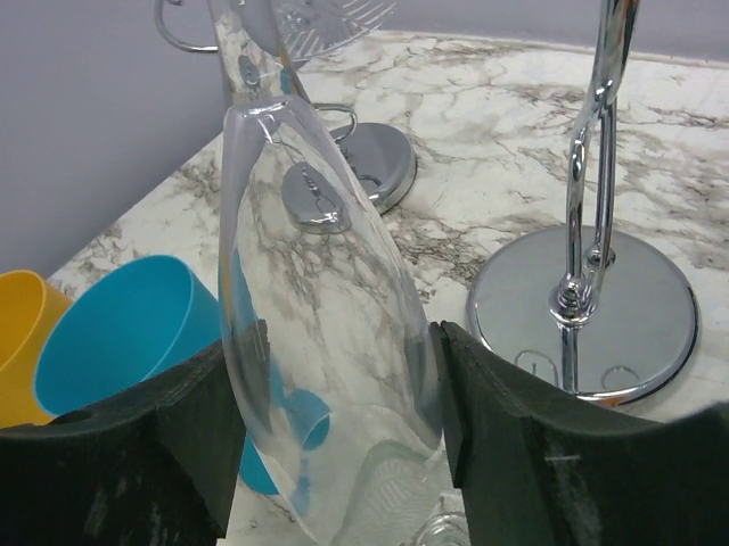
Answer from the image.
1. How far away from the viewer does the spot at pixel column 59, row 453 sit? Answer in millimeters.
55 millimeters.
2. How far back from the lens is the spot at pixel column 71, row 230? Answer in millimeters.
591 millimeters.
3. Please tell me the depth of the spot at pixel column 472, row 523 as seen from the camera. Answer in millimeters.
114 millimeters.
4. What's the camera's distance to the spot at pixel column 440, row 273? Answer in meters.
0.372 meters.
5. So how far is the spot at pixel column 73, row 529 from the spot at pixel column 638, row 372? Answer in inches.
11.3 inches.
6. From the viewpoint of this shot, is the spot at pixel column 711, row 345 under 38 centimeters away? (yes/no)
Yes.
